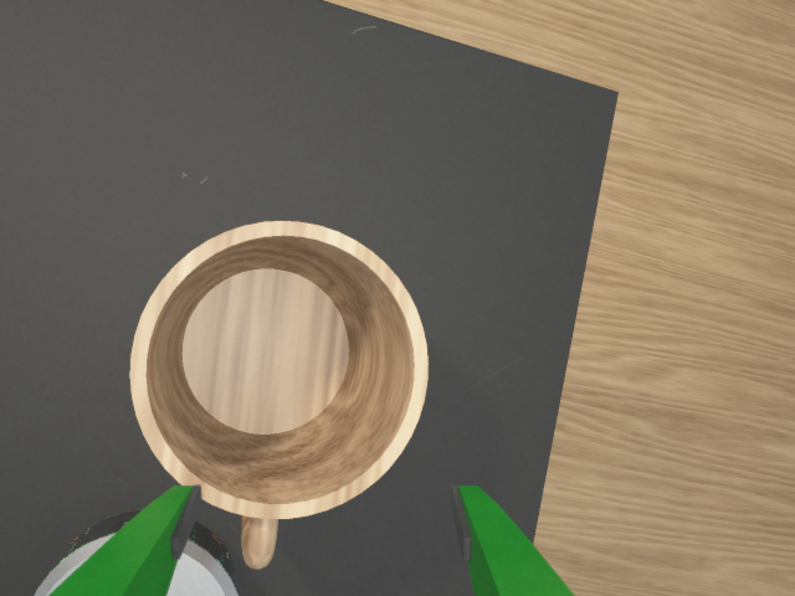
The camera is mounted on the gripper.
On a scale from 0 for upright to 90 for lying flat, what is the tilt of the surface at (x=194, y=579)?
Approximately 90°.
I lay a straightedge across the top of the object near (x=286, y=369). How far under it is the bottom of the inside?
Approximately 8.4 cm.
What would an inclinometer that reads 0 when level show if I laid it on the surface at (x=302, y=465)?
Approximately 87°.
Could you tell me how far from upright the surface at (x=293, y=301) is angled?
Approximately 90°.
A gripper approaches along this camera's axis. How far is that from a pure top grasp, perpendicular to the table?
Approximately 16°.
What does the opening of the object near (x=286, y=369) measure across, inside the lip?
Approximately 8.8 cm.
